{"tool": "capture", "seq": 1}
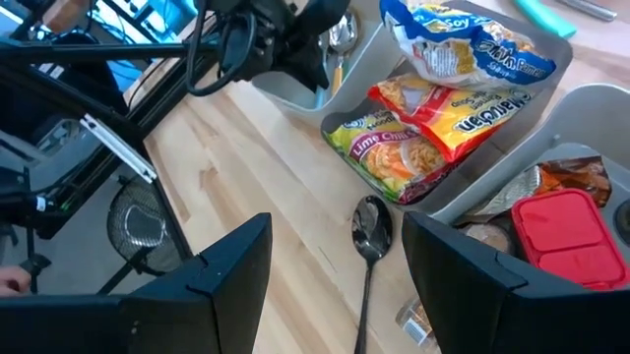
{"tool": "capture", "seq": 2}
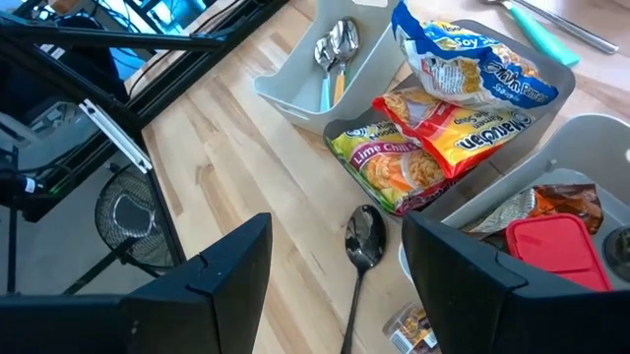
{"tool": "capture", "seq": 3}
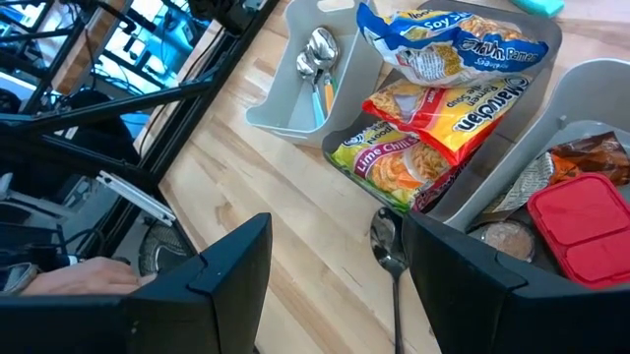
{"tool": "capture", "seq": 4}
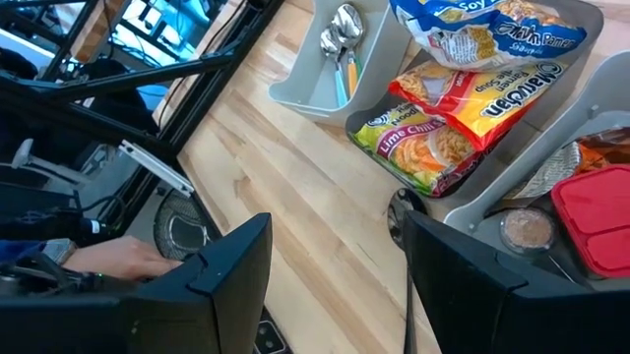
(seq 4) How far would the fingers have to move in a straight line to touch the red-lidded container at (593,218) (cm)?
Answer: 19.5
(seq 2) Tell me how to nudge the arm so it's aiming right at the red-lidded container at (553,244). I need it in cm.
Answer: 15.3 to the right; 6.5 down
